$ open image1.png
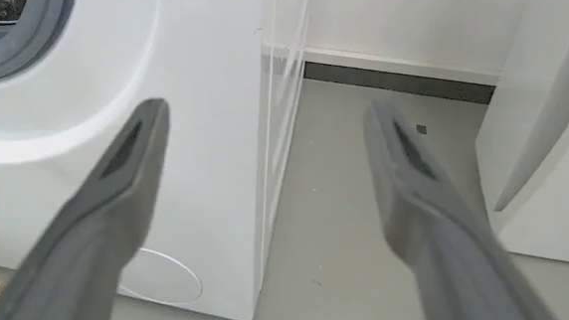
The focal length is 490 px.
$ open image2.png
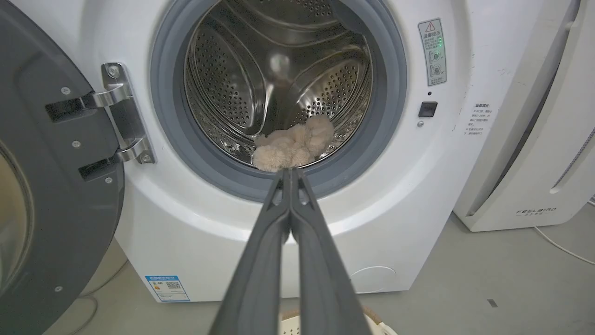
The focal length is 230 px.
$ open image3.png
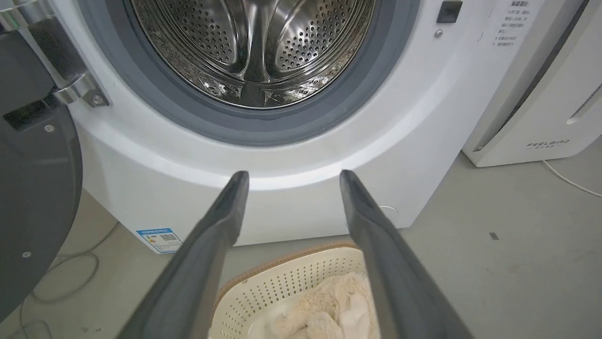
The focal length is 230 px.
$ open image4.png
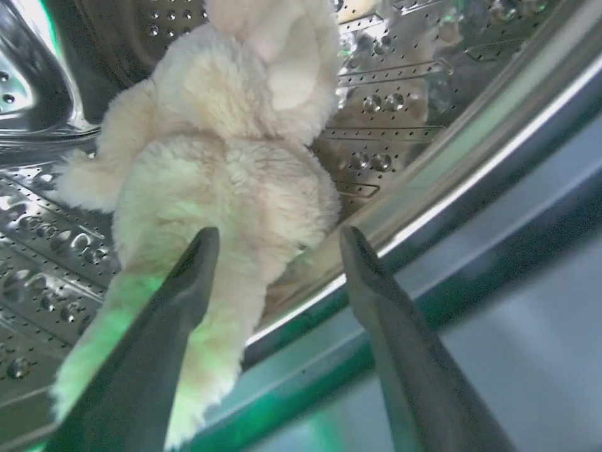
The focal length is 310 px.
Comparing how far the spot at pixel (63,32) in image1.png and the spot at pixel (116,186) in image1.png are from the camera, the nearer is the spot at pixel (116,186) in image1.png.
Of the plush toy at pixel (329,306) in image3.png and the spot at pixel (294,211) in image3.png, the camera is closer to the plush toy at pixel (329,306) in image3.png.
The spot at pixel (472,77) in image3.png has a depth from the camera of 28 cm.
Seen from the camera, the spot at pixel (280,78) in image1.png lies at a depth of 48 cm.
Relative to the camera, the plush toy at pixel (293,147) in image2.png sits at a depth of 51 cm.
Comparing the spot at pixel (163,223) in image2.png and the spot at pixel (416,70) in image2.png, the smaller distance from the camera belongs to the spot at pixel (416,70) in image2.png.
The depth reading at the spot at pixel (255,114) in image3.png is 39 cm.
